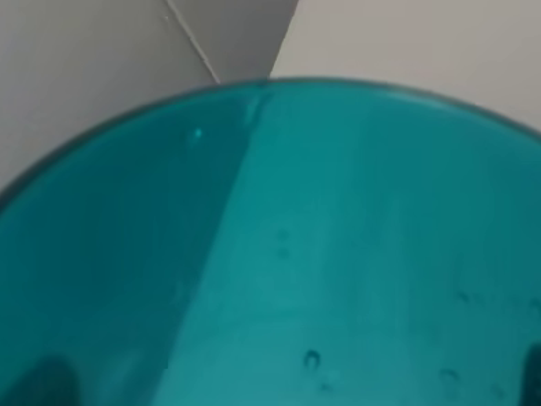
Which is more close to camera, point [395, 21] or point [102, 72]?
Point [395, 21].
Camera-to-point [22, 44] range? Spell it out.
Twenty inches.
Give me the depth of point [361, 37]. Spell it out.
Eighteen inches.
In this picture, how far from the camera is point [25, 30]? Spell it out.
Nineteen inches.
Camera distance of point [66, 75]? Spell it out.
Twenty-one inches.
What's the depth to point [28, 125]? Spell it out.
Twenty inches.
